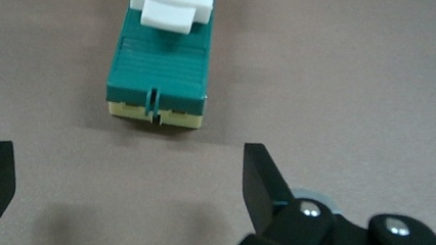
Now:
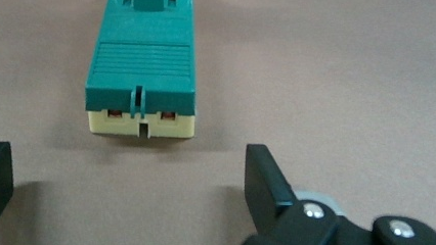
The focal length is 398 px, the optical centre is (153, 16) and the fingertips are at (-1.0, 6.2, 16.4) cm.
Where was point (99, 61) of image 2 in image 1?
[121, 58]
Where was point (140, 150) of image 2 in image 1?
[151, 136]
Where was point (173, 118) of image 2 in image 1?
[183, 114]
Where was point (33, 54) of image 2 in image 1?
[61, 26]
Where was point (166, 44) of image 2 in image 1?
[184, 45]
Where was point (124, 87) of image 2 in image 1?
[141, 87]
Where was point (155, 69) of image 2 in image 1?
[170, 72]
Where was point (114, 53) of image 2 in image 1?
[135, 50]
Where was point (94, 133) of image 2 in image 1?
[113, 115]
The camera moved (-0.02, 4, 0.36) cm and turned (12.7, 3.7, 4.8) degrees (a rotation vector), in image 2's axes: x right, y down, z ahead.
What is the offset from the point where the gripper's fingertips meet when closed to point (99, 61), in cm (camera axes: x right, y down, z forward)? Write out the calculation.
Match in image 1: (121, 58)
Lens distortion: small
Corrected for the turn = (121, 58) rotated by (-12.7, -3.7, -4.8) degrees = (100, 155)
Parallax in y = 155 - 61 = 94 px
Pixels from centre = 155 - 16 = 139 px
Depth = (focal length * move down - pixels from centre * move ahead) / parallax = (398 * 4 - 139 * 0.36) / 94 = (1592 - 50.04) / 94 = 1541.96 / 94 = 16.4 cm
Right of the camera = (x - centre x) * depth / focal length = (99 - 153) * 16.4 / 398 = -2.2 cm
Down from the camera = (y - centre y) * depth / focal length = (61 - 16) * 16.4 / 398 = 1.9 cm
Offset = (right, down, depth) - fingertips = (-2.2, 1.9, 16.4) - (-1.0, 6.2, 16.4) = (-1.2, -4.3, 0.0) cm
Is that point where the fingertips would close? no
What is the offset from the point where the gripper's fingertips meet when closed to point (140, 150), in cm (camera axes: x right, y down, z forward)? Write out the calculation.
Match in image 1: (151, 136)
Lens distortion: small
Corrected for the turn = (151, 136) rotated by (-12.7, -3.7, -4.8) degrees = (139, 242)
Parallax in y = 242 - 150 = 92 px
Pixels from centre = 242 - 16 = 226 px
Depth = (focal length * move down - pixels from centre * move ahead) / parallax = (398 * 4 - 226 * 0.36) / 92 = (1592 - 81.36) / 92 = 1510.64 / 92 = 16.4 cm
Right of the camera = (x - centre x) * depth / focal length = (140 - 153) * 16.4 / 398 = -0.5 cm
Down from the camera = (y - centre y) * depth / focal length = (150 - 16) * 16.4 / 398 = 5.5 cm
Offset = (right, down, depth) - fingertips = (-0.5, 5.5, 16.4) - (-1.0, 6.2, 16.4) = (0.5, -0.7, 0.0) cm
Is that point where the fingertips would close? yes
